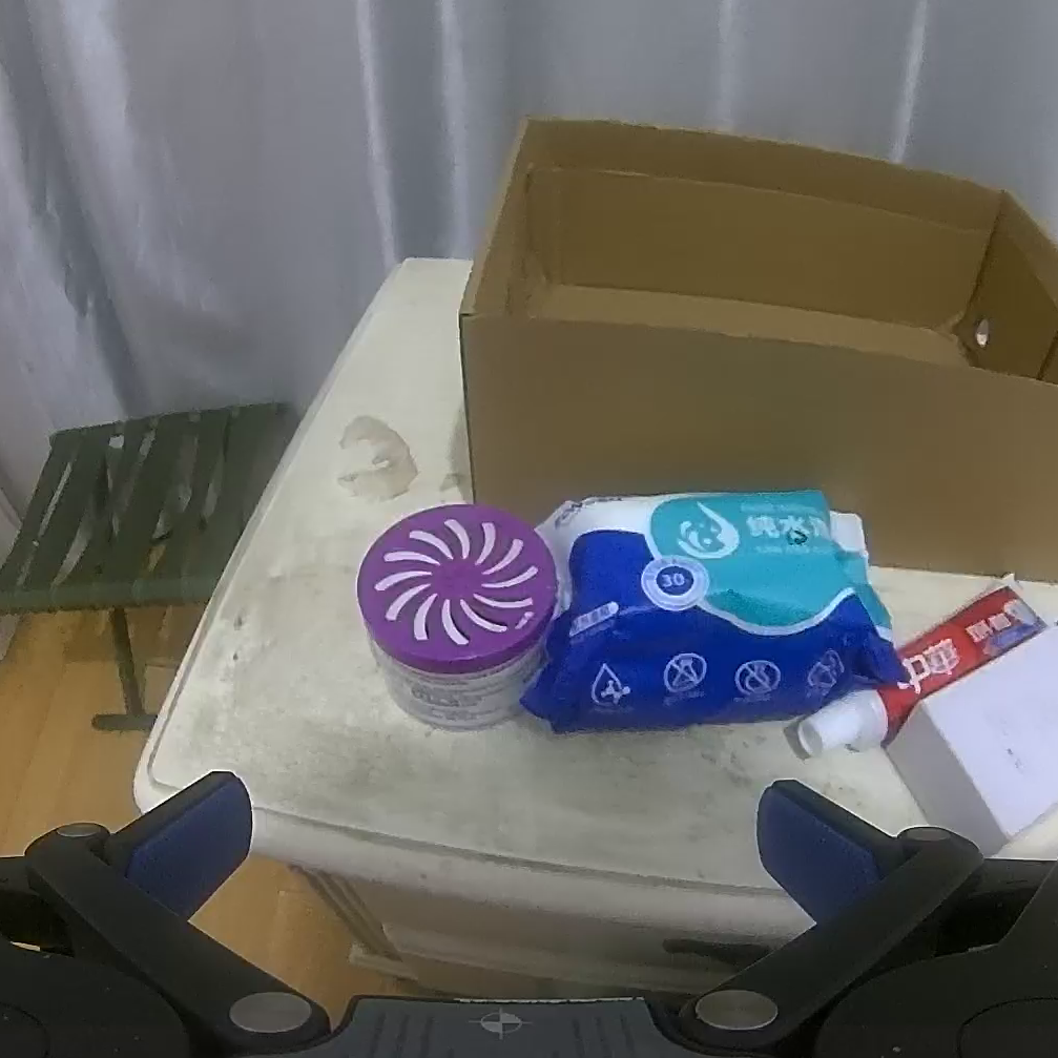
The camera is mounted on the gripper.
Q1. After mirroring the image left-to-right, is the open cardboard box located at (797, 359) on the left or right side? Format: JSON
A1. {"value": "left"}

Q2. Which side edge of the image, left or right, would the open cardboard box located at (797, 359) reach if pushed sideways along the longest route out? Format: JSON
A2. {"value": "left"}

